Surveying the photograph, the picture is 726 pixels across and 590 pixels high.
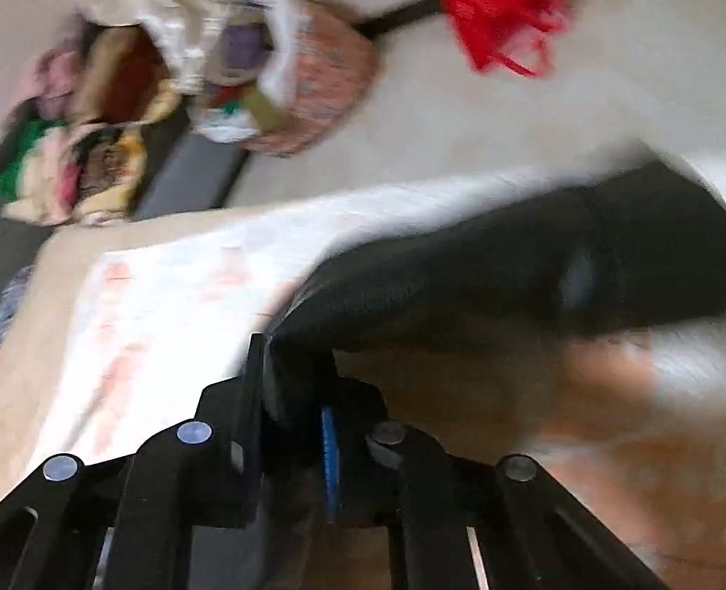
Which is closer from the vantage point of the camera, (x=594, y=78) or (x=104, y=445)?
(x=104, y=445)

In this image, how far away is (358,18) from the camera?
1.32 m

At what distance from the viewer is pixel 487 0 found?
2.526ft

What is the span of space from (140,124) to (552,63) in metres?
1.28

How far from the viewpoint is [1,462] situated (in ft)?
2.06

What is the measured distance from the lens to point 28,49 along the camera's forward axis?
1411 millimetres

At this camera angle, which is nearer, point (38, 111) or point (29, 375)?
point (29, 375)

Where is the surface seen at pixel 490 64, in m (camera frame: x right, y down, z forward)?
(0.333, -0.543, 0.917)

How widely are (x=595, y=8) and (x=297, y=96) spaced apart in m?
0.84

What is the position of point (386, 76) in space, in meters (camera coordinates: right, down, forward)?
(0.090, -0.652, 1.189)

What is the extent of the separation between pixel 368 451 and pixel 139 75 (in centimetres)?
165.4

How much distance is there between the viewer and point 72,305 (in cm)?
67.0

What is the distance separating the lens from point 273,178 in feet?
4.28

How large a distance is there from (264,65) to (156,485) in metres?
1.29

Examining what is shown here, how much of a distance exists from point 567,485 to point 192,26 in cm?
164.4

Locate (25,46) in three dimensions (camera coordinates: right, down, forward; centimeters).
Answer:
(-165.7, -122.1, 139.7)

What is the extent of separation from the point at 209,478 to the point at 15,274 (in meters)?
1.96

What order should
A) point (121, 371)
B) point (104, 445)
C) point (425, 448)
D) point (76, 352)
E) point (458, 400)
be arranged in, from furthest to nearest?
1. point (76, 352)
2. point (121, 371)
3. point (104, 445)
4. point (458, 400)
5. point (425, 448)

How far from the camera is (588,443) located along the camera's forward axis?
0.13 metres

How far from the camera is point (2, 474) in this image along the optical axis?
1.942 feet

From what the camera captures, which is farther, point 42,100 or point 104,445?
point 42,100

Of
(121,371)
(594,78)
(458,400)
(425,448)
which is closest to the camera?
(425,448)

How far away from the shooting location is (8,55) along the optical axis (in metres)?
1.34
